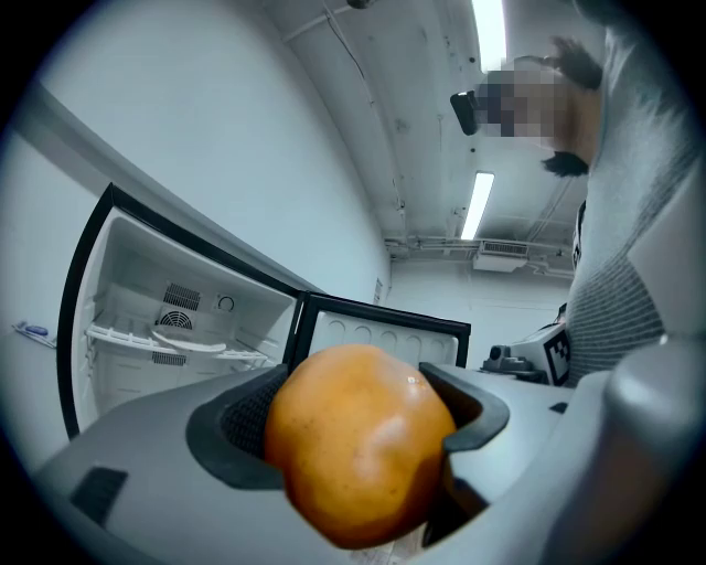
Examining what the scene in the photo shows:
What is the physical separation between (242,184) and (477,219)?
2593 mm

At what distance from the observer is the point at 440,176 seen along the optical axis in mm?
1999

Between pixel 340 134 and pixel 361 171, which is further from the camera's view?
pixel 361 171

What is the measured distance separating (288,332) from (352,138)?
2235mm

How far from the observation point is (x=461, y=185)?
2.04 meters

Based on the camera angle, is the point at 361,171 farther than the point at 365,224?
No

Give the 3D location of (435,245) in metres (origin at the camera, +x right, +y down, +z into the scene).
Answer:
(1.699, -0.801, 3.294)

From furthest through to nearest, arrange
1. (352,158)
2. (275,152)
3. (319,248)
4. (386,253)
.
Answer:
(386,253)
(352,158)
(319,248)
(275,152)

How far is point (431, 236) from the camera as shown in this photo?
120.21 inches

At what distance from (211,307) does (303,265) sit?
100.2 cm

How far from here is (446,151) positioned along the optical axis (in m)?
1.65

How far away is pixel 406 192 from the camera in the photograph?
7.997 feet

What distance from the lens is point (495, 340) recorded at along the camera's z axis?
2.68 metres

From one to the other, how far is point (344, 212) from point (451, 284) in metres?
2.89

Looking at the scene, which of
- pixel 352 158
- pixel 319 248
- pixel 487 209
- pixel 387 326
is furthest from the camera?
pixel 487 209

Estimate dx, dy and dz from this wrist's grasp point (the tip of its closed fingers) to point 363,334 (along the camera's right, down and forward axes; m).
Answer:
(0.011, 0.063, 0.255)

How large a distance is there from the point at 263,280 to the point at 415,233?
353.4 cm

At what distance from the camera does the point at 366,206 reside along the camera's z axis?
7.942ft

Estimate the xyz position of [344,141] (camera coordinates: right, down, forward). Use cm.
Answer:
(-12.7, -173.0, 167.3)

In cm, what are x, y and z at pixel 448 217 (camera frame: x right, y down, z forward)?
(168.6, -118.2, 267.2)

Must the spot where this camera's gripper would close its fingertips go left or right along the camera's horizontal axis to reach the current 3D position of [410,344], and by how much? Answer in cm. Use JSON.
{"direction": "right", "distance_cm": 12.0}

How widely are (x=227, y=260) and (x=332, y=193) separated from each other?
163.4cm

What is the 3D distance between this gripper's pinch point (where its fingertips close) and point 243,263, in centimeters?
27.4

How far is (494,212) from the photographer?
7.441 feet

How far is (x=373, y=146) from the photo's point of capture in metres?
1.68

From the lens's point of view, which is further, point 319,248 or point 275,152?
point 319,248

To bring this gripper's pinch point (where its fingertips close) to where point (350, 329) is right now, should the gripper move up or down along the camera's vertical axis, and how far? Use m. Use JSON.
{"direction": "down", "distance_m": 0.051}
